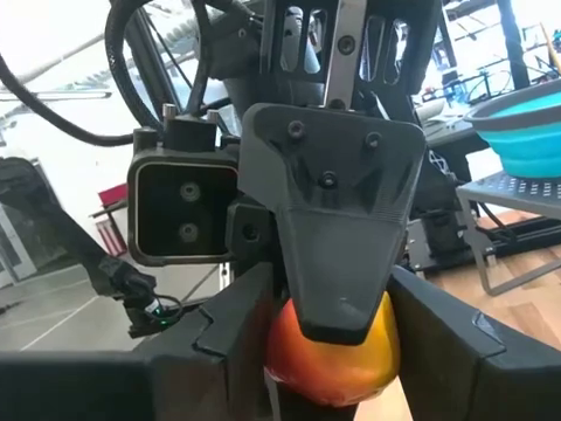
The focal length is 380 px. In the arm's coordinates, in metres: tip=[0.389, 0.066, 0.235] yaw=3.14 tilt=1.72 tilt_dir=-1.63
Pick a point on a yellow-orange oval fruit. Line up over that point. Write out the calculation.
Yellow-orange oval fruit: pixel (339, 374)
Where the gripper would land: (334, 277)
Gap right in the picture: about -0.005 m
Gap up in the picture: about -0.029 m
Picture right, in the arm's axes = (cos(yaw), sin(yaw)) = (cos(3.14), sin(3.14)) = (-1.000, 0.002)
Picture up, in the arm's axes = (-sin(yaw), cos(yaw)) = (-0.002, -1.000)
Move = gap right * picture right + gap up * picture up = -0.005 * (-1.000, 0.002) + (-0.029) * (-0.002, -1.000) = (0.005, 0.029) m
Target = tip + move = (0.389, 0.066) + (0.005, 0.029) = (0.394, 0.095) m
Distance to move = sqrt(0.005^2 + 0.029^2) = 0.029 m
Already lined up (within 0.02 m)? 0.029 >= 0.02, so no
